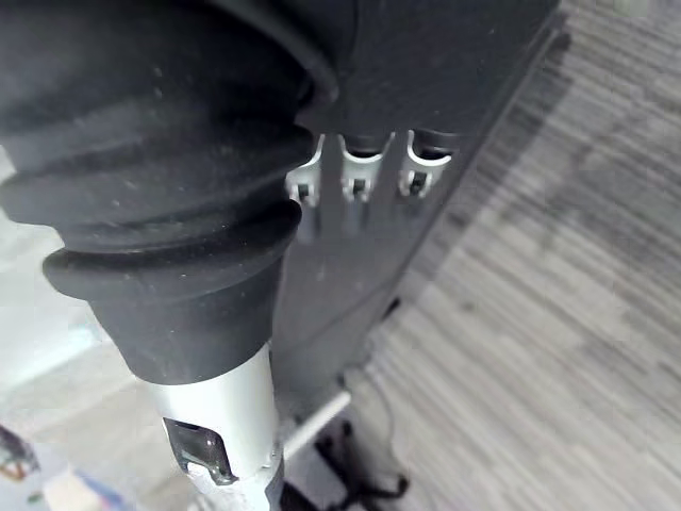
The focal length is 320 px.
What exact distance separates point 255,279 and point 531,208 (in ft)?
2.214

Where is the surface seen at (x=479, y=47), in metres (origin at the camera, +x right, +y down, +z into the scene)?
(0.028, -0.043, 0.062)

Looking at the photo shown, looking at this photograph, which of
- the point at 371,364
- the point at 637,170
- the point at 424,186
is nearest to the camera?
the point at 424,186

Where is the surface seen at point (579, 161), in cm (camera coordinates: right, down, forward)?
(40.1, -17.6, 52.3)

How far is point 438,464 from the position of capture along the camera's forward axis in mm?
1234

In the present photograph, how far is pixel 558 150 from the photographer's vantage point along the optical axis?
0.537m

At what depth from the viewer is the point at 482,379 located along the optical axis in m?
0.885

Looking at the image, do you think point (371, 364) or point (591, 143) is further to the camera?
point (371, 364)

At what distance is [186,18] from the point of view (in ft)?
0.122

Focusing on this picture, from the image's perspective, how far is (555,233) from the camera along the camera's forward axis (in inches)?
23.44

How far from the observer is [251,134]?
0.161ft

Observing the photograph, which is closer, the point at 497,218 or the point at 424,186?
the point at 424,186

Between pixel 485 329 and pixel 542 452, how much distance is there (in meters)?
0.381

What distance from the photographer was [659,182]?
46.5cm

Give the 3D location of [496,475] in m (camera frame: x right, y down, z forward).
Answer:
(0.518, 0.655, 1.020)

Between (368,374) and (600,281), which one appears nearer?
(600,281)

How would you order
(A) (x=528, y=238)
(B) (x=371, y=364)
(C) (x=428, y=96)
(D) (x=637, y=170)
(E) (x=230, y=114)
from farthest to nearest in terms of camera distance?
(B) (x=371, y=364)
(A) (x=528, y=238)
(D) (x=637, y=170)
(C) (x=428, y=96)
(E) (x=230, y=114)

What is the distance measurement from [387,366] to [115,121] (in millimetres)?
1233

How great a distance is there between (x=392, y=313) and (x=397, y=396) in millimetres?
402

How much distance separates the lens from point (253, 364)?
0.081m

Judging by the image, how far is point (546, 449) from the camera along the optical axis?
2.748ft

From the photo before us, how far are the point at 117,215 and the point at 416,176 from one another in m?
0.107

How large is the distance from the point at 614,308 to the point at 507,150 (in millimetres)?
347
